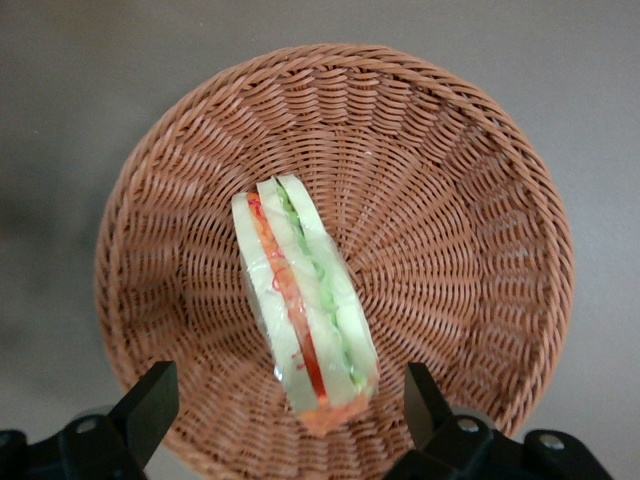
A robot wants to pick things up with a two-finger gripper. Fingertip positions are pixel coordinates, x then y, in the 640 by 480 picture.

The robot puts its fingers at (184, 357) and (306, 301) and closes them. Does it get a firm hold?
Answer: No

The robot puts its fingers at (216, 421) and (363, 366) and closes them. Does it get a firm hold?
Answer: No

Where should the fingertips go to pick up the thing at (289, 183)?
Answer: [[258, 362], [382, 311]]

